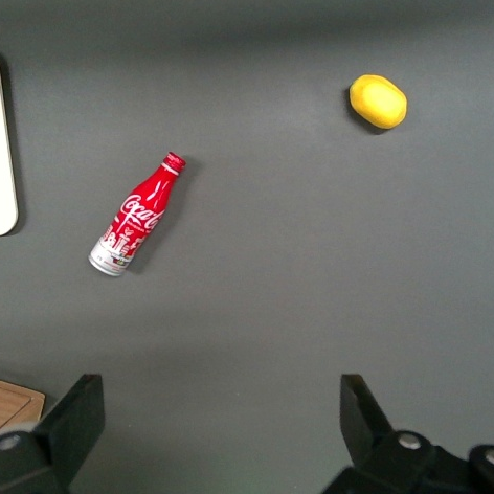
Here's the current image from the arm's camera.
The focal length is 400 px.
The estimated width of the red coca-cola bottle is 5.2 centimetres.
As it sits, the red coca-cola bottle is 5.1 centimetres tall.
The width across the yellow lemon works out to 5.3 centimetres.
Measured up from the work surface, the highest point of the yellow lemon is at 4.2 centimetres.
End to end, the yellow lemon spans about 7.8 centimetres.
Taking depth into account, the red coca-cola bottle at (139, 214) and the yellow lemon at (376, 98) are 34.2 centimetres apart.
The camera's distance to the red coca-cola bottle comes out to 53.4 centimetres.
